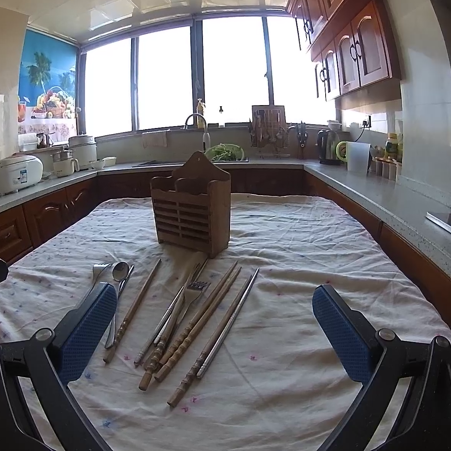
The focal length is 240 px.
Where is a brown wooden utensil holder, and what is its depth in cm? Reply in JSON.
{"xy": [192, 210], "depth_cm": 42.0}
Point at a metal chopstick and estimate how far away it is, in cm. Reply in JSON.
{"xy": [231, 317], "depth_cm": 27.2}
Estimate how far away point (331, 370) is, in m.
0.174
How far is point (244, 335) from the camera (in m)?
0.243
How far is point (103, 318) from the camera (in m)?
0.089
